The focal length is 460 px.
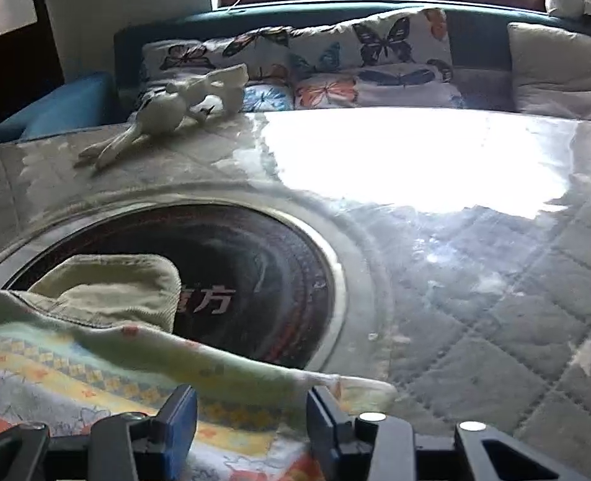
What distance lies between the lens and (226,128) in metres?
0.502

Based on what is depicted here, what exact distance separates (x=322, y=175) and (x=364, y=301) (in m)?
0.159

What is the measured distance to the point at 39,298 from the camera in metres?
0.240

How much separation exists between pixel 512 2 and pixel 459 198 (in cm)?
198.3

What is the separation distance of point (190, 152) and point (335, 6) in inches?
56.33

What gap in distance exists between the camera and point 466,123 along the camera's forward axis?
474 millimetres

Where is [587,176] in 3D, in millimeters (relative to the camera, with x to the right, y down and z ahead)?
(272, -65, 362)

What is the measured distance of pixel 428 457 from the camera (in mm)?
83

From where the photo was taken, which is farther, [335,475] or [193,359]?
[193,359]

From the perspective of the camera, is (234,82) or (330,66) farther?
(330,66)

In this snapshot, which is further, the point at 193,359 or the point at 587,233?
the point at 587,233

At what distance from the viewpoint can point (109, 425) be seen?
82 millimetres

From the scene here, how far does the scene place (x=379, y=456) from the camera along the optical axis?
0.076 m

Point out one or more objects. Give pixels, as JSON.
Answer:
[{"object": "round dark glass hob", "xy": [251, 276]}]

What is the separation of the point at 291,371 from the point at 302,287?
0.283 ft

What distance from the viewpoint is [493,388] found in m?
0.187

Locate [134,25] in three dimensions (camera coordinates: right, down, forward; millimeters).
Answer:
(-673, -955, 1761)

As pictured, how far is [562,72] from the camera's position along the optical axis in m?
1.437
